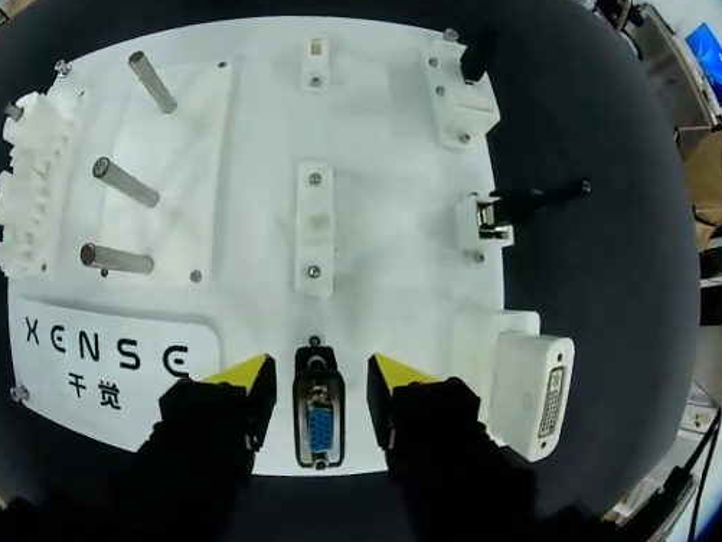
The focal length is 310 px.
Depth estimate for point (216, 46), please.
12.7 cm
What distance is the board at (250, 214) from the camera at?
12.6 cm
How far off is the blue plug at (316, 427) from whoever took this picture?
8.1 cm
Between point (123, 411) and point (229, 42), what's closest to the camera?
Point (123, 411)
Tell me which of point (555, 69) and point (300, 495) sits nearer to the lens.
Point (300, 495)
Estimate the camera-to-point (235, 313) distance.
12.2 cm
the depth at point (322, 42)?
12.5 cm
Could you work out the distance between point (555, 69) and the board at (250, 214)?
26.7 cm
